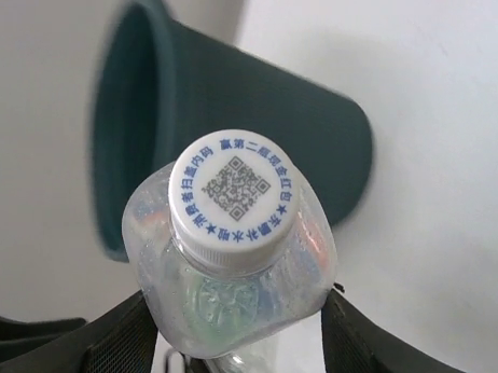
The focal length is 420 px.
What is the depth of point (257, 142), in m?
0.101
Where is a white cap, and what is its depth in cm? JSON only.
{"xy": [233, 190], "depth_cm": 9.4}
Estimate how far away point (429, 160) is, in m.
0.395
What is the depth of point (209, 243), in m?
0.090
